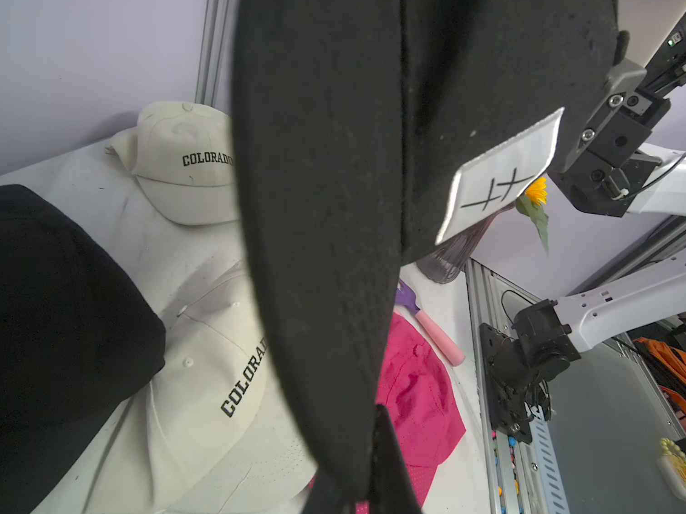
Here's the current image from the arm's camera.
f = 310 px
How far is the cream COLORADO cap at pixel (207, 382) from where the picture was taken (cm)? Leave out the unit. 29.5
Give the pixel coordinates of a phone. no phone visible
